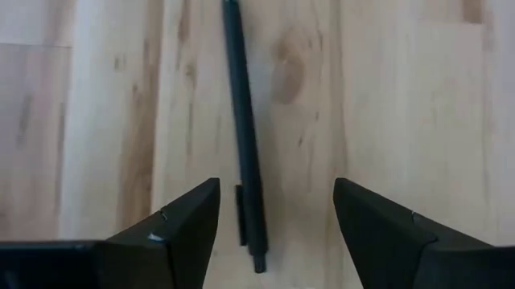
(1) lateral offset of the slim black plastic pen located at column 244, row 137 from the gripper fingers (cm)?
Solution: 1.8 centimetres left
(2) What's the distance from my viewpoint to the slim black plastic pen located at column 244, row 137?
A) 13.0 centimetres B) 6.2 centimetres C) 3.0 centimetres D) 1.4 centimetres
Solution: A
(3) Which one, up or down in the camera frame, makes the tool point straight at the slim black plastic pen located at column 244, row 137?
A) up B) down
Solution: A
